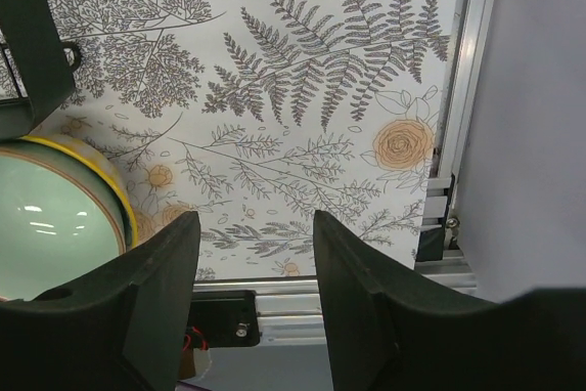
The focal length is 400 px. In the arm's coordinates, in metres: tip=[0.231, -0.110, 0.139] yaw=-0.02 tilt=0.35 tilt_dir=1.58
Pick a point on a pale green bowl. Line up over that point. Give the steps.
Pale green bowl: pixel (13, 219)
Going straight down, the gripper lands at: (260, 97)
Error right in the image: about -0.164 m
Error up in the image: about -0.070 m
Image right, in the arm's axes = (cos(yaw), sin(yaw)) = (cos(-0.02), sin(-0.02)) = (1.000, -0.020)
Image up, in the arm's axes = (-sin(yaw), cos(yaw)) = (0.020, 1.000)
Move = error right * image right + error up * image up = -0.164 * (1.000, -0.020) + (-0.070) * (0.020, 1.000) = (-0.165, -0.067) m
Target = tip + move = (0.231, -0.110) + (-0.165, -0.067) = (0.066, -0.177) m
Length of the move = sqrt((-0.165)^2 + (-0.067)^2) = 0.178 m
Lined up to begin with (within 0.02 m)? 0.178 >= 0.02, so no
